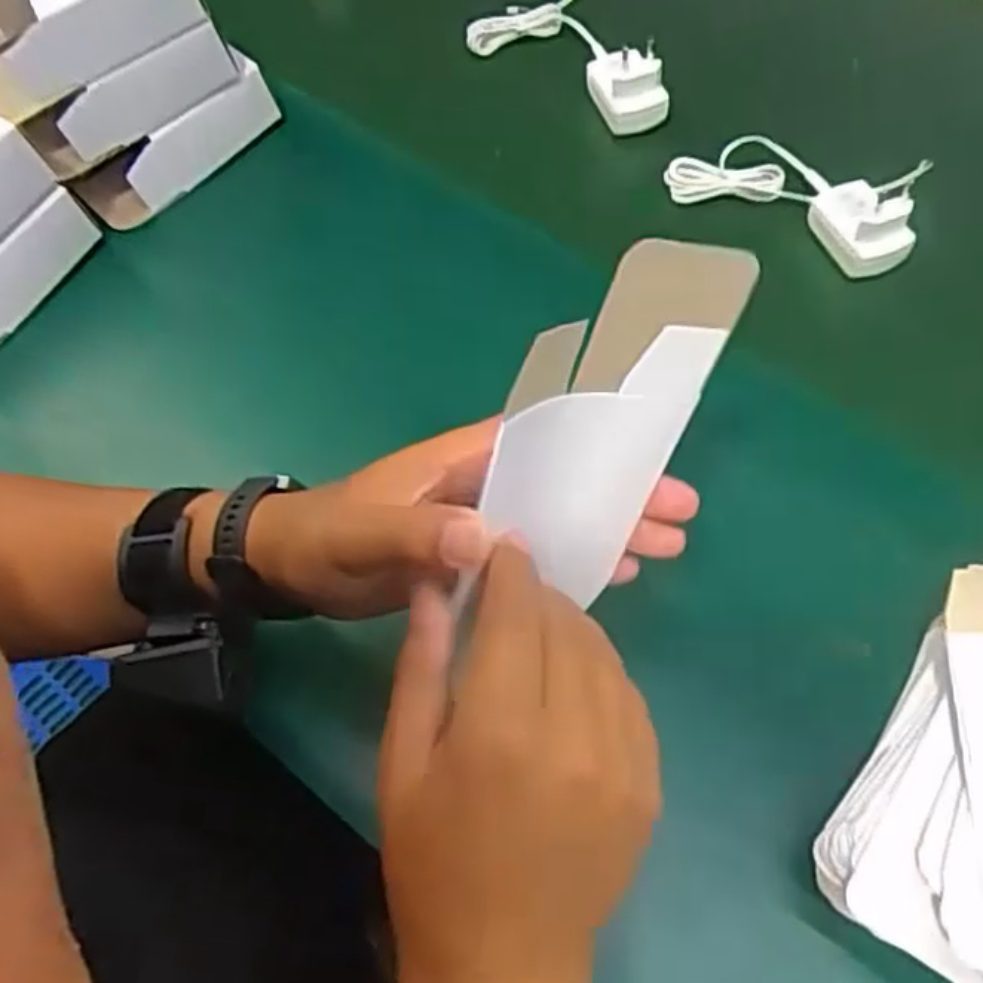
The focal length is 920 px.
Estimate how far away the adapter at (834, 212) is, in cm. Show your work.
Edges: (663, 180), (910, 217)
True span: about 15.8 cm
Span in pixels = sqrt((910 - 663)^2 + (217 - 180)^2) = 250 px
Depth = focal length * true span / span in pixels = 920 * 15.8 / 250 = 58.1 cm
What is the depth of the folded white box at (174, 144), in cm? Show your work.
Edges: (96, 216), (262, 74)
True span: about 14.7 cm
Span in pixels = sqrt((262 - 96)^2 + (216 - 74)^2) = 218 px
Depth = focal length * true span / span in pixels = 920 * 14.7 / 218 = 62.0 cm
